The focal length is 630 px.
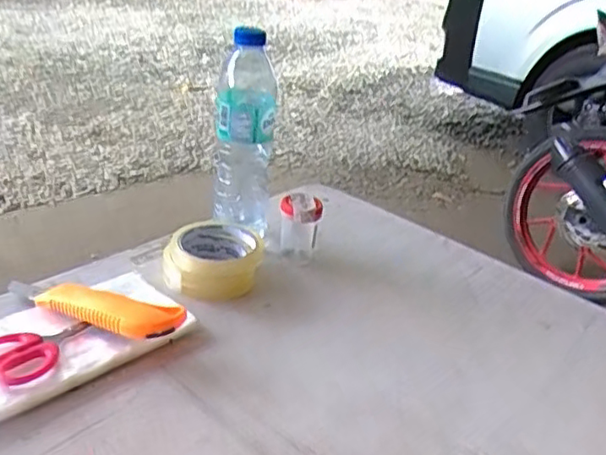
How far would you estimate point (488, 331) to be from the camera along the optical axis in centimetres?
62.0

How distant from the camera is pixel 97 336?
1.647 feet

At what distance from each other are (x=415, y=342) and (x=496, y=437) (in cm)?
11.6

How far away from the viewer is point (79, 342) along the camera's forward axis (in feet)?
1.62

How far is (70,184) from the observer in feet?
7.62

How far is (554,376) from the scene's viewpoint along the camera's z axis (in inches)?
22.42

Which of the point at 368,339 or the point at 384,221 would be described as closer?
the point at 368,339

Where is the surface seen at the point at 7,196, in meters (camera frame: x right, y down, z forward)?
(-1.055, -0.110, 2.199)

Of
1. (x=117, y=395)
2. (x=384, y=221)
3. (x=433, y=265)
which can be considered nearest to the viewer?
(x=117, y=395)

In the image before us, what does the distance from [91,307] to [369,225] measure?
0.39m

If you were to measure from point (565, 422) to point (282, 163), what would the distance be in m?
2.35

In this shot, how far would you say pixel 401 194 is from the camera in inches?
104.84

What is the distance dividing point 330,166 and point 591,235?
3.936ft

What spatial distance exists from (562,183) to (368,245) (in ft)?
4.94

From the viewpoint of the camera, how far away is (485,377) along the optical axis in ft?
1.83

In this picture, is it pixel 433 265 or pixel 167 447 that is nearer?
pixel 167 447

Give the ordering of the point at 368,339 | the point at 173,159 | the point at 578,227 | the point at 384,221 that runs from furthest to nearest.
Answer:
1. the point at 173,159
2. the point at 578,227
3. the point at 384,221
4. the point at 368,339

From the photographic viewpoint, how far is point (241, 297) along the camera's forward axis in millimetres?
606

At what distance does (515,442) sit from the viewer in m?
0.49

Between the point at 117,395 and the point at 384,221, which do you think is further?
the point at 384,221

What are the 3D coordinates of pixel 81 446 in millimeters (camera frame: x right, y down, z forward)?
(-152, 151, 426)

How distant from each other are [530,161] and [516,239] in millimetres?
262

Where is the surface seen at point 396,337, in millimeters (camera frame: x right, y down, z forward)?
(86, 101, 588)
